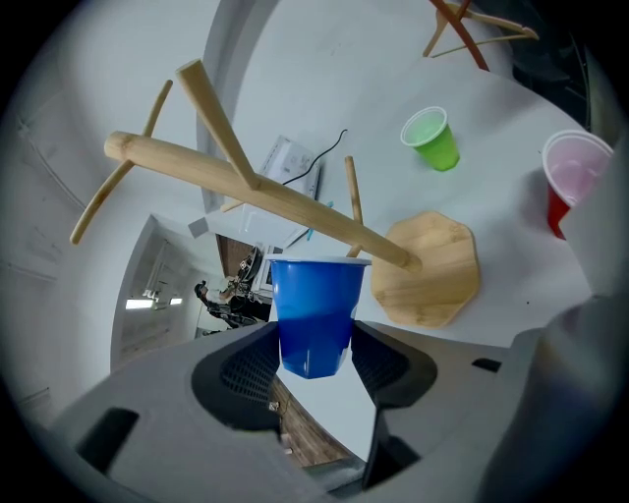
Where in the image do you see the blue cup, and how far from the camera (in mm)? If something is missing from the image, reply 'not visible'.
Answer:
<315, 307>, 74 mm
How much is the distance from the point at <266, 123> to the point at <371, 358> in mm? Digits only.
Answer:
1037
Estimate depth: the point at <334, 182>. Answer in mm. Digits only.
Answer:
510
